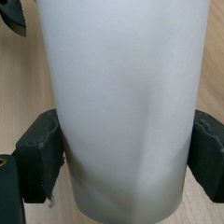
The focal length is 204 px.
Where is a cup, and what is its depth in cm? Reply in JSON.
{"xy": [123, 93], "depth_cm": 6.1}
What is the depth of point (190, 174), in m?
0.170
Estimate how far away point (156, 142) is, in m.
0.069
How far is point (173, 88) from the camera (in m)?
0.062
